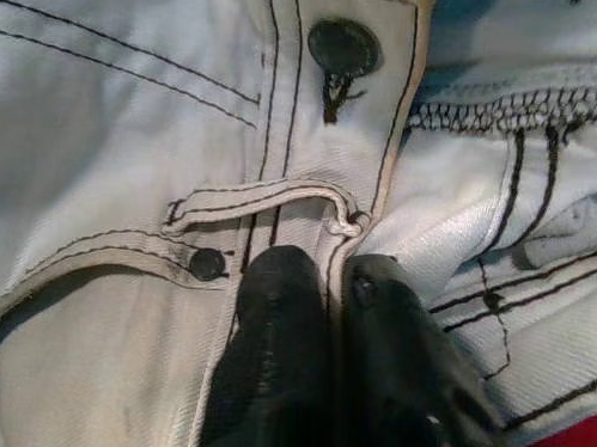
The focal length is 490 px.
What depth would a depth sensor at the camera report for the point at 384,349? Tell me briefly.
0.065 m, roughly.

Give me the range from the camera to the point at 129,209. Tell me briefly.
The camera is 0.107 m from the point at 129,209.

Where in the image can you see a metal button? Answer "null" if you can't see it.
343,47

